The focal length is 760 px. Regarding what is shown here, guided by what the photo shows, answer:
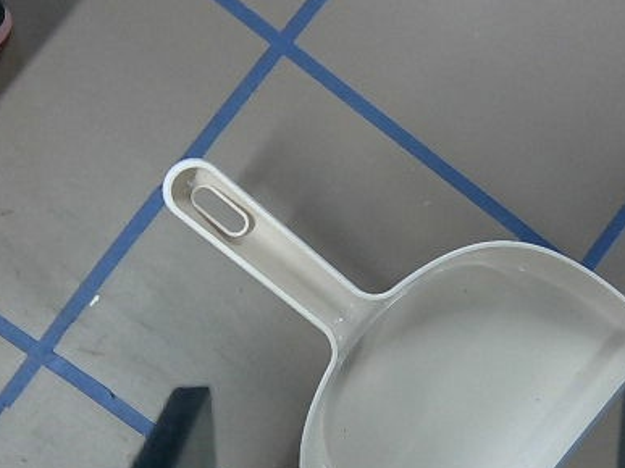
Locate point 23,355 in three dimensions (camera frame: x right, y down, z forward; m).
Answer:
(-0.171, 0.072, 0.458)

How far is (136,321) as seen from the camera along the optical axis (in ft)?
1.509

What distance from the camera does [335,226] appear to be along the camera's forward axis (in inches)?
18.21

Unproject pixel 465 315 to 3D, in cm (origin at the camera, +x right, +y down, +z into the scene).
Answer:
(9.5, 5.0, 46.1)

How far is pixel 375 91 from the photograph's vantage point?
0.464 meters

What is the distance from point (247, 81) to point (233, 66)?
12 millimetres

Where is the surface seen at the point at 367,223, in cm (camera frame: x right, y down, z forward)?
(3.4, -0.6, 46.3)

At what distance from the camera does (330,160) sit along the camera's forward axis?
0.463m

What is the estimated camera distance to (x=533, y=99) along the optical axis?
0.466 meters

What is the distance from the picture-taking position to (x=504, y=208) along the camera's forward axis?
465 mm

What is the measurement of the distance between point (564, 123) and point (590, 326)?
0.422 ft

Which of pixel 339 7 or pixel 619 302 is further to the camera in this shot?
pixel 339 7

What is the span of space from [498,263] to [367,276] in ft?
0.270

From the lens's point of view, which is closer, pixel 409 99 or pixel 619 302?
pixel 619 302

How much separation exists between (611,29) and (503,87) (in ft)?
0.261

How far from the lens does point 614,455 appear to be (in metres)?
0.464

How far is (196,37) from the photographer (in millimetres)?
463

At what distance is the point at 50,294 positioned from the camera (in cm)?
45.9

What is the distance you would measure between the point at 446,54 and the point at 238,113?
5.26 inches

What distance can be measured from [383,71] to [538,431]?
24.2cm
